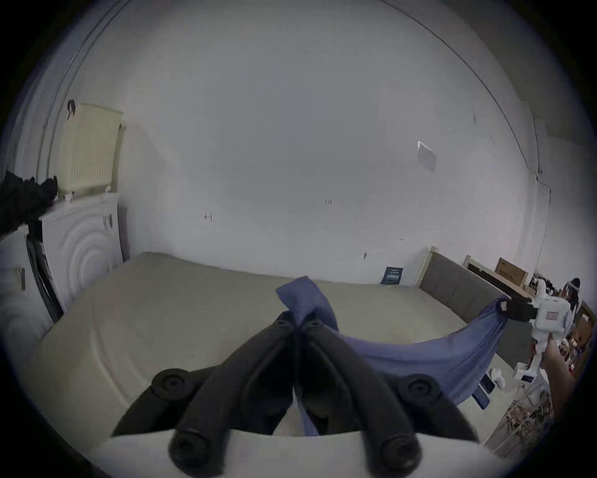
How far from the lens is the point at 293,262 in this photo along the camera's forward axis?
102.7 centimetres

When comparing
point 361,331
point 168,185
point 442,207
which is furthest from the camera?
point 442,207

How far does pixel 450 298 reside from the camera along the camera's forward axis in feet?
2.78

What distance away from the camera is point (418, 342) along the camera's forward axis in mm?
588

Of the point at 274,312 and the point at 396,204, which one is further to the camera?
the point at 396,204

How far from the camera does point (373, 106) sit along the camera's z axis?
31.62 inches

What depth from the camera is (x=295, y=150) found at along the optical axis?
2.747 feet

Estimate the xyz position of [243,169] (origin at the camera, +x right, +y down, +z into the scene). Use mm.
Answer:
(-280, -359, 829)

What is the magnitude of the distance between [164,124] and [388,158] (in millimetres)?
1340

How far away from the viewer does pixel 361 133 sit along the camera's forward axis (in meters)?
0.85

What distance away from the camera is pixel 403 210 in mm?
1048

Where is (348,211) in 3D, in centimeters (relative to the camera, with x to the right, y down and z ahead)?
(28.9, -16.2, 98.9)

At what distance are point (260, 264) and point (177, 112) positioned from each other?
1017mm

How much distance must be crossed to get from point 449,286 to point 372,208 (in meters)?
0.78

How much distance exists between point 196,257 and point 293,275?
59.2 centimetres

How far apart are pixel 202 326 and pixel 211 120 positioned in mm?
950

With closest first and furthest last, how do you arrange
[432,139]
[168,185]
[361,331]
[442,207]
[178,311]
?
1. [178,311]
2. [361,331]
3. [168,185]
4. [432,139]
5. [442,207]

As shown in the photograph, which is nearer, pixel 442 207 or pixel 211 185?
pixel 211 185

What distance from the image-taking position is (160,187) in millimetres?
775

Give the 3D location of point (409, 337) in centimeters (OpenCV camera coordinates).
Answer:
(51.1, 44.9, 62.6)

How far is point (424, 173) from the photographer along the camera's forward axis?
0.99 m

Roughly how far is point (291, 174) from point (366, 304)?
2.621 feet

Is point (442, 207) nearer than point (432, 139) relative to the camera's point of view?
No
